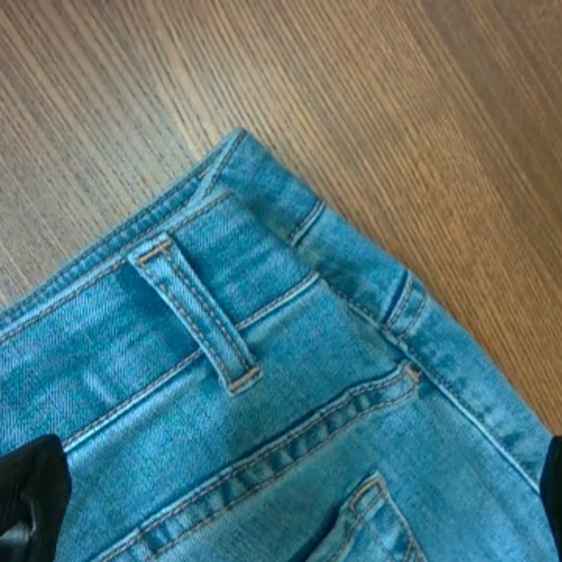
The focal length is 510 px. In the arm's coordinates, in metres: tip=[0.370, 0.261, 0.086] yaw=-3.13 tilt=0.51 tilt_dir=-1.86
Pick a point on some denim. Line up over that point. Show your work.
Denim: at (289, 420)
Where the gripper would land: (267, 384)
Offset right in the picture ≈ 0.009 m
Offset up in the picture ≈ -0.013 m
Picture right, in the arm's axes = (cos(yaw), sin(yaw)) = (cos(-3.13), sin(-3.13)) = (-1.000, -0.012)
Picture up, in the arm's axes = (-sin(yaw), cos(yaw)) = (0.012, -1.000)
Move = offset right * picture right + offset up * picture up = 0.009 * (-1.000, -0.012) + (-0.013) * (0.012, -1.000) = (-0.009, 0.013) m
Goal = tip + move = (0.370, 0.261) + (-0.009, 0.013) = (0.361, 0.274) m
Distance to move = sqrt((-0.009)^2 + 0.013^2) = 0.016 m
Lined up before moving (within 0.02 m)? 0.016 < 0.02, so yes
